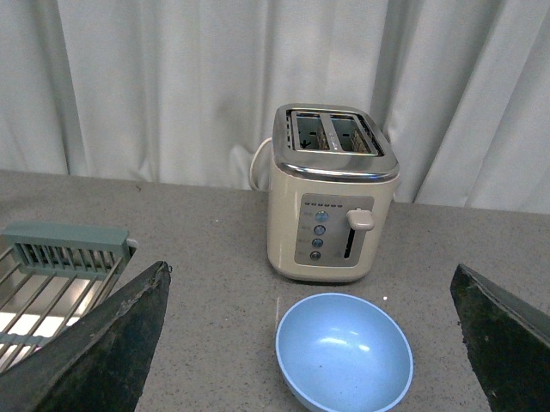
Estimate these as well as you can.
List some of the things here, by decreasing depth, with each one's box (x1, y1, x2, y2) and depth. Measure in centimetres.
- green dish rack: [0, 221, 135, 373]; 52.2 cm
- light blue bowl: [276, 293, 413, 412]; 38.9 cm
- cream toaster: [267, 104, 399, 282]; 38.2 cm

